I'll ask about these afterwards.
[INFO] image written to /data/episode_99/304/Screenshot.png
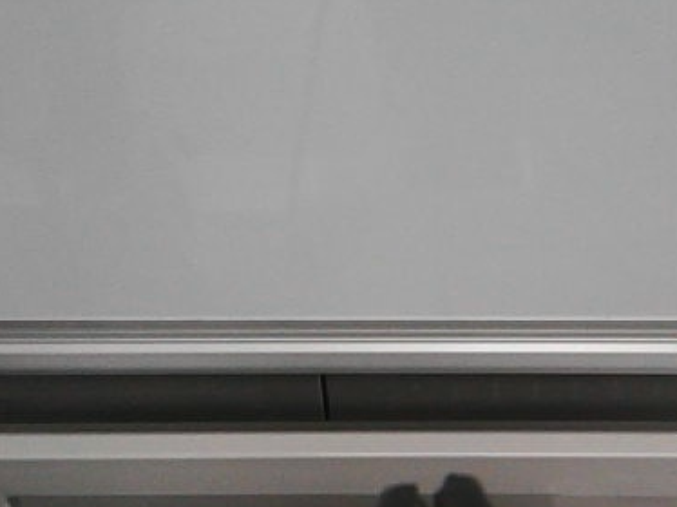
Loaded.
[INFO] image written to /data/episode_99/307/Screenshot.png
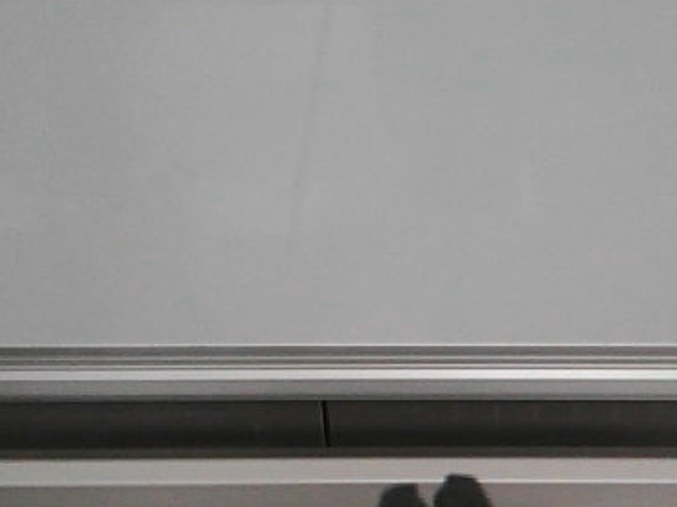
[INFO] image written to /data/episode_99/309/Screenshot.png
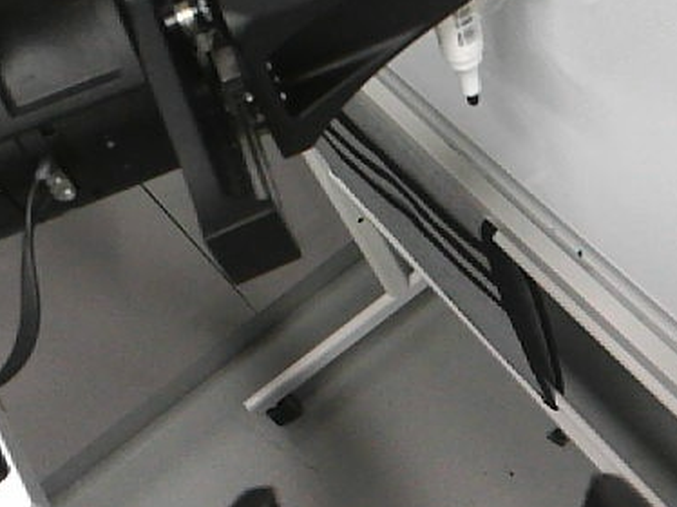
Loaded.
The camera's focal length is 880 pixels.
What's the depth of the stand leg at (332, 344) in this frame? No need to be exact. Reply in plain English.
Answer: About 1380 mm from the camera.
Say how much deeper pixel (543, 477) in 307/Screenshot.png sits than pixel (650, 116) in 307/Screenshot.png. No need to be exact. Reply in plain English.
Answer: Roughly 62 mm farther from the camera.
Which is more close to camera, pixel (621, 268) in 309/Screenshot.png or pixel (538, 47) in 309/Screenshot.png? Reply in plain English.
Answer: Pixel (538, 47) in 309/Screenshot.png is closest.
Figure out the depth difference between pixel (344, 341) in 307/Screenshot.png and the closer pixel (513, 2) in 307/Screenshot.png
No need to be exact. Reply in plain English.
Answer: Estimated 47 mm.
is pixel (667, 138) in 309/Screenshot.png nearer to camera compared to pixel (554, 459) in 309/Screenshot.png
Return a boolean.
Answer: True
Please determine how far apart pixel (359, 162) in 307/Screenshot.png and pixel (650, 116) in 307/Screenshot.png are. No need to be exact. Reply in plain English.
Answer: It comes to 88 mm.
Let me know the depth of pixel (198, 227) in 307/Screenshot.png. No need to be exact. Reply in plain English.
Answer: Somewhere near 286 mm.
